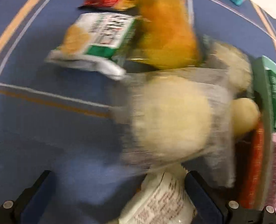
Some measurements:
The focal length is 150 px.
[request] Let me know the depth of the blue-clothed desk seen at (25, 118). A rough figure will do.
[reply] Somewhere near 101 mm.
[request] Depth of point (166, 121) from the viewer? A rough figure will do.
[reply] 76 mm.
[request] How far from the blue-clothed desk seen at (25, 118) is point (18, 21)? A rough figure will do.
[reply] The distance is about 144 mm.
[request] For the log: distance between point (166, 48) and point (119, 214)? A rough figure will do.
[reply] About 116 mm apart.
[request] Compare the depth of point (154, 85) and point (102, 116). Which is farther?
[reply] The more distant is point (102, 116).
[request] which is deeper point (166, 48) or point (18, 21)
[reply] It's point (18, 21).
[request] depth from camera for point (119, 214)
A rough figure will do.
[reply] 92 mm, roughly.
